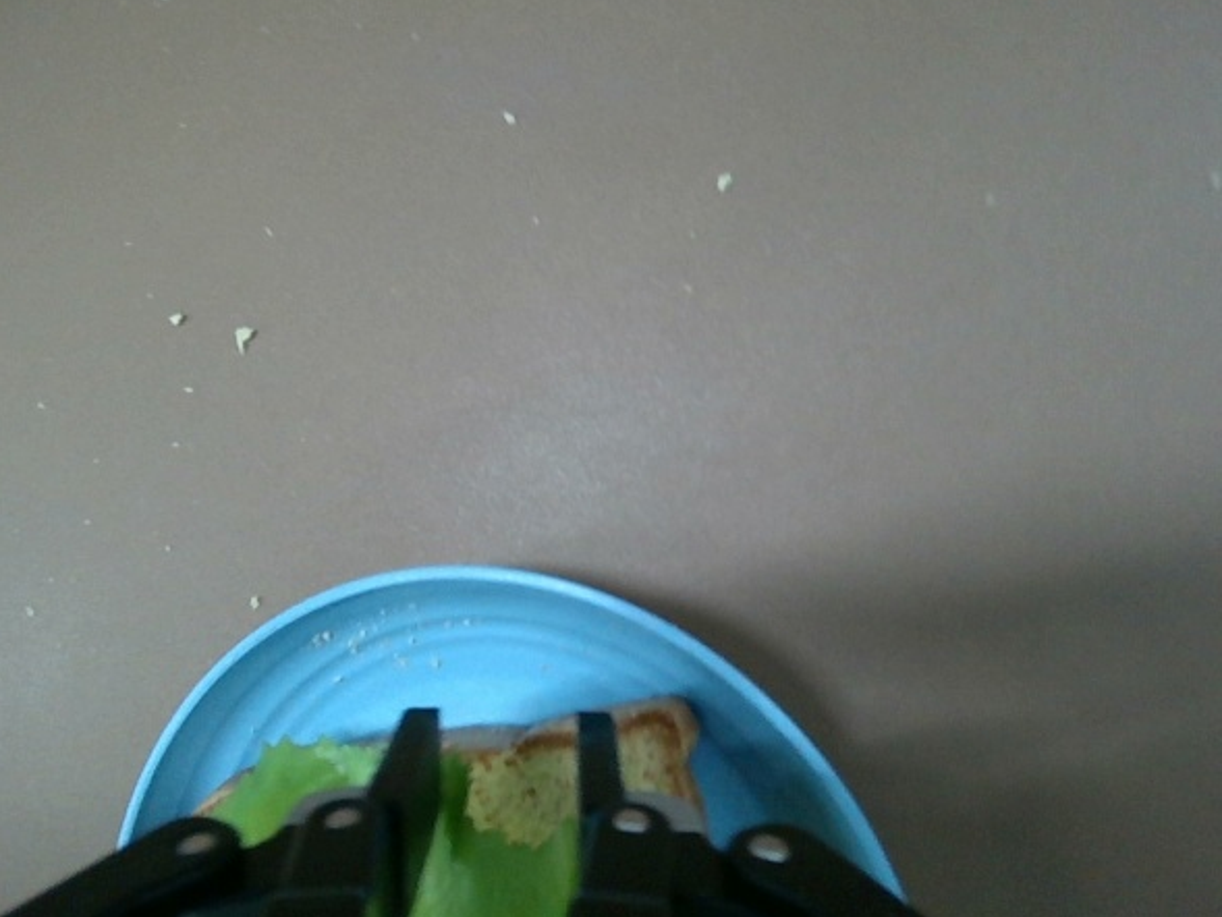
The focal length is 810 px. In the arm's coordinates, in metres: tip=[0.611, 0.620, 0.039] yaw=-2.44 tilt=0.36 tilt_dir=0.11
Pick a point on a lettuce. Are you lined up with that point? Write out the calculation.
Lettuce: at (490, 901)
Spot straight below the gripper: (536, 740)
Offset right in the image ≈ -0.002 m
Offset up in the image ≈ -0.026 m
Image right, in the arm's axes = (cos(yaw), sin(yaw)) = (cos(-2.44), sin(-2.44)) = (-0.764, -0.645)
Image up, in the arm's axes = (-sin(yaw), cos(yaw)) = (0.645, -0.764)
Move = offset right · image right + offset up · image up = -0.002 · (-0.764, -0.645) + (-0.026) · (0.645, -0.764) = (-0.015, 0.021) m
New position = tip + move = (0.611, 0.620) + (-0.015, 0.021) = (0.596, 0.641) m
Distance to move = √((-0.015)² + 0.021²) = 0.026 m
Lined up (within 0.02 m)? 0.026 ≥ 0.02, so no
